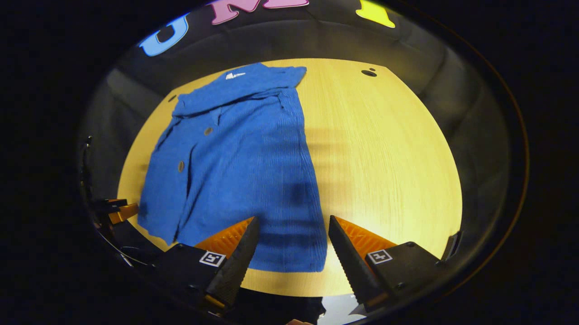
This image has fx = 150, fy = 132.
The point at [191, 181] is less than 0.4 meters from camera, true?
Yes.
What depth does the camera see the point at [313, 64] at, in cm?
About 40 centimeters.
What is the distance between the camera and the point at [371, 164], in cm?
About 21 centimeters.
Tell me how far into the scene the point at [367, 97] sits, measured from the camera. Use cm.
About 29 centimeters.
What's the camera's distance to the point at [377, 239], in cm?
About 9 centimeters.
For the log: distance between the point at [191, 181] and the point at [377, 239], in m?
About 0.27 meters.
